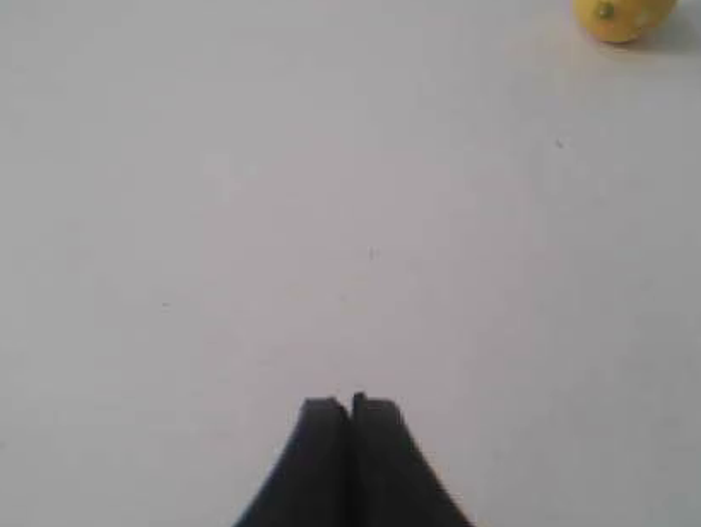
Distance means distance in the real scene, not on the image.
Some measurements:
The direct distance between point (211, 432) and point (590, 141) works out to 24.3 centimeters.
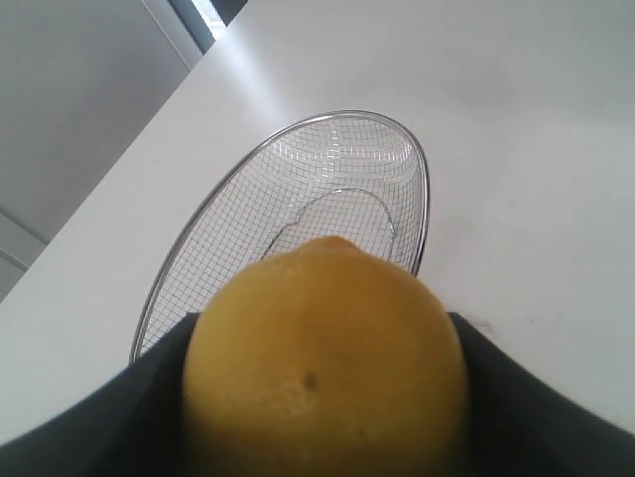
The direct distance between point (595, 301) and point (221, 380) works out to 30.9 centimeters.
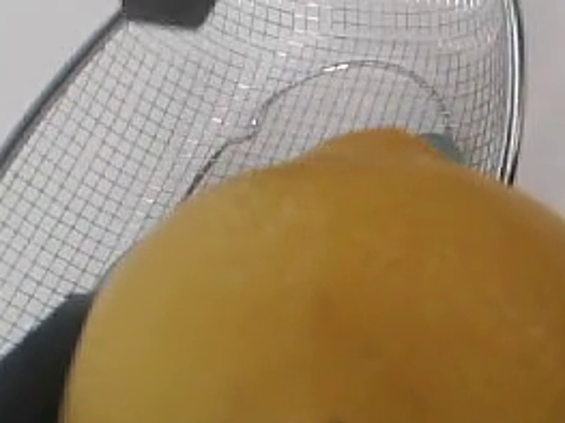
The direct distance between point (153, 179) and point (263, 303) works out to 38.5 centimeters.
